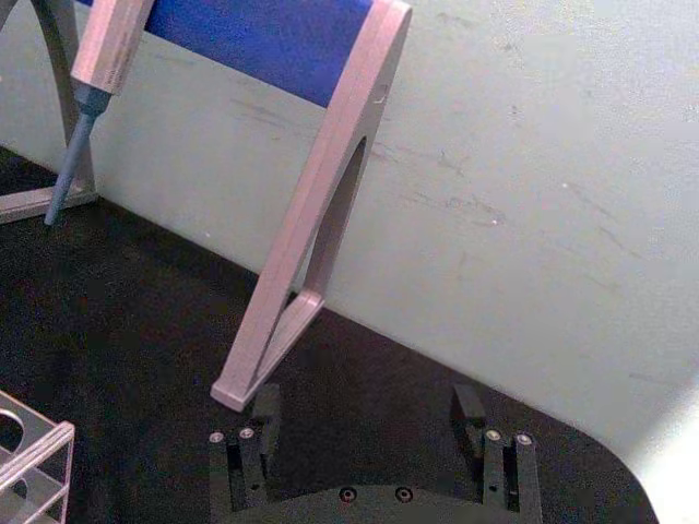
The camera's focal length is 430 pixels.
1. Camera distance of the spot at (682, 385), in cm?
38.6 cm
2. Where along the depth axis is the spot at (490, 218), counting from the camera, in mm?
383 mm
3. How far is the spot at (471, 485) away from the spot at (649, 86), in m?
0.325 m
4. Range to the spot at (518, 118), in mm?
351 mm
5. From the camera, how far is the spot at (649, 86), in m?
0.321 m
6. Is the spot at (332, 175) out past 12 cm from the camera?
yes
